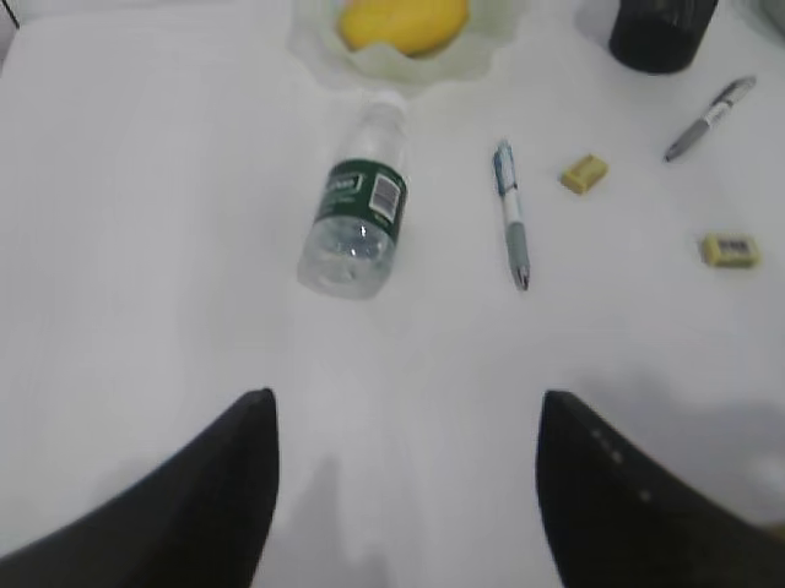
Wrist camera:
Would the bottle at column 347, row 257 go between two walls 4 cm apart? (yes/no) No.
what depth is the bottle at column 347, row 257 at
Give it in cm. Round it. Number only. 39
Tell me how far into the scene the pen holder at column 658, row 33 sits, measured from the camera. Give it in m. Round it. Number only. 0.52
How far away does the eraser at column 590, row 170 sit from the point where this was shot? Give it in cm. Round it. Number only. 46
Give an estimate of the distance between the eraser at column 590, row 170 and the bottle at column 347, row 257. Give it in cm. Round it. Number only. 21
